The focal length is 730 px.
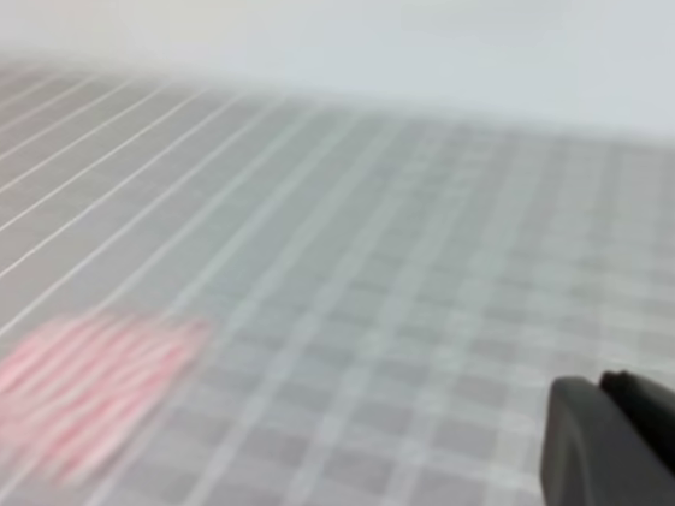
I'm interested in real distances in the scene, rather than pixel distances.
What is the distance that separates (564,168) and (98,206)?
39.7cm

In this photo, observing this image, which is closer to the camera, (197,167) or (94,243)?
(94,243)

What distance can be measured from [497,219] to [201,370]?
0.270 meters

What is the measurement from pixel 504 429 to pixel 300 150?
0.370 metres

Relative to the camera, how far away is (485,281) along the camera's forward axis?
0.506 meters

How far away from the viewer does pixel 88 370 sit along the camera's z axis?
42.7 centimetres

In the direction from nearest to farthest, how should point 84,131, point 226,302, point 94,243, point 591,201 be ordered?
point 226,302 < point 94,243 < point 591,201 < point 84,131

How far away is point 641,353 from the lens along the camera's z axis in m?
0.442

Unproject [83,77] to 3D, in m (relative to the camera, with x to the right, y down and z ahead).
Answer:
(-0.293, -0.202, 0.847)

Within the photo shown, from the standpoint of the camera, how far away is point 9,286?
0.503 meters

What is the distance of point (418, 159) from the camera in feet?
2.188

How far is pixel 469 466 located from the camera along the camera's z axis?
1.208 ft

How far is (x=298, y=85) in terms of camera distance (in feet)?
2.622

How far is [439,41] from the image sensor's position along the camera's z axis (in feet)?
2.372

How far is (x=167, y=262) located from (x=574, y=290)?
28.3 cm

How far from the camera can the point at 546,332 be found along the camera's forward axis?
18.07 inches

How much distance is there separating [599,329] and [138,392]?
0.923 feet

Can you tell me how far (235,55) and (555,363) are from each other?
528 mm

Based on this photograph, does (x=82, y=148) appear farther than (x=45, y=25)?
No

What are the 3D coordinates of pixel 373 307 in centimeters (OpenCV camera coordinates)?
(2.4, 3.6, 48.1)

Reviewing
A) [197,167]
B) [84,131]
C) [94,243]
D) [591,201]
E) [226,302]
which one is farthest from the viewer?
[84,131]

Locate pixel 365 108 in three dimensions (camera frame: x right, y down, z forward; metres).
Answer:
(0.028, -0.150, 0.767)
